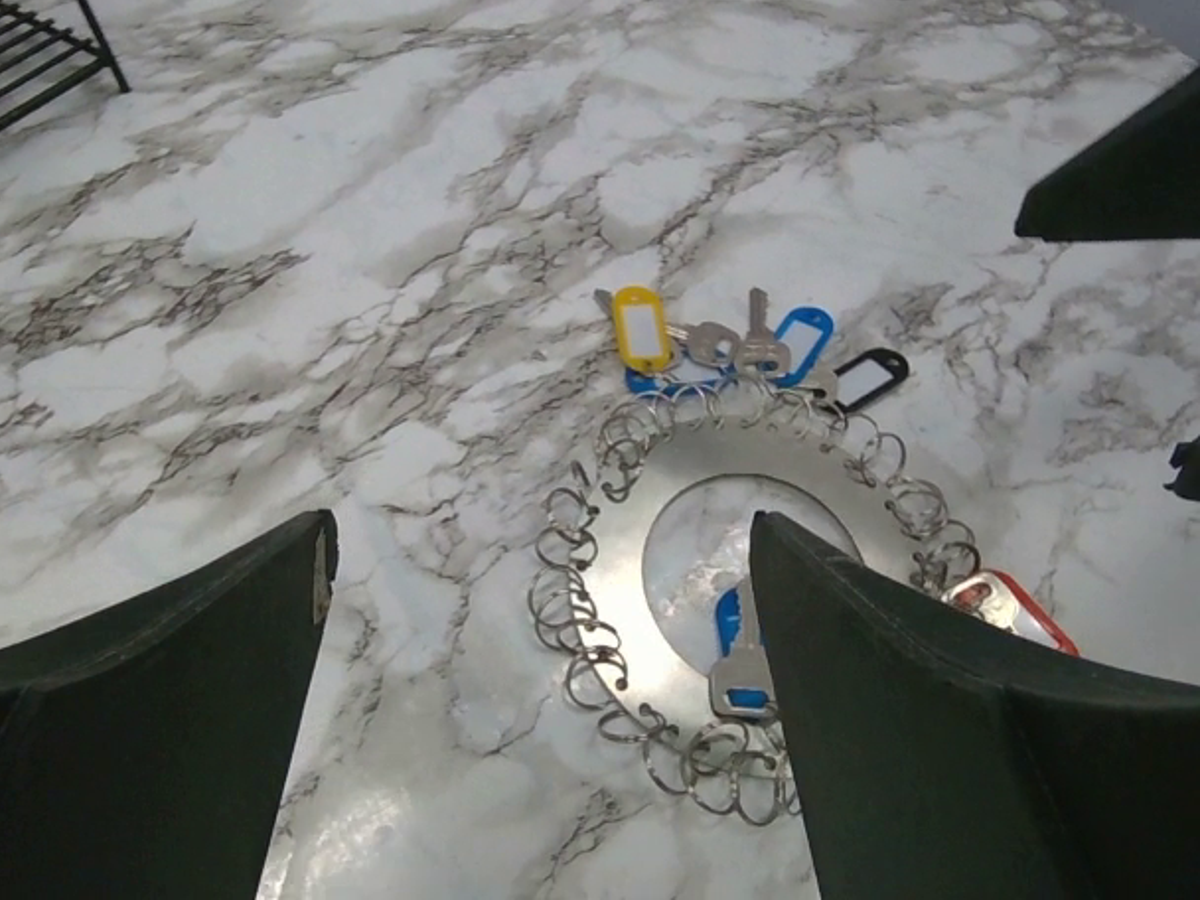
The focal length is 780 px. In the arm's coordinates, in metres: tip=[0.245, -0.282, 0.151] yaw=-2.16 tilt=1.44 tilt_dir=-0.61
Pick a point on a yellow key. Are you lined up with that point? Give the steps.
Yellow key: at (644, 346)
Going straight down, the gripper lands at: (518, 702)
Offset right in the picture ≈ 0.049 m
Offset up in the picture ≈ 0.148 m
Picture right, in the arm's axes = (cos(yaw), sin(yaw)) = (cos(-2.16), sin(-2.16)) = (-0.556, -0.831)
Picture up, in the arm's axes = (-sin(yaw), cos(yaw)) = (0.831, -0.556)
Move = offset right × picture right + offset up × picture up = 0.049 × (-0.556, -0.831) + 0.148 × (0.831, -0.556) = (0.096, -0.123) m
Goal = tip + move = (0.245, -0.282) + (0.096, -0.123) = (0.341, -0.405) m
Length of the move = √(0.096² + (-0.123)²) = 0.156 m
Lined up (within 0.02 m)? 0.156 ≥ 0.02, so no
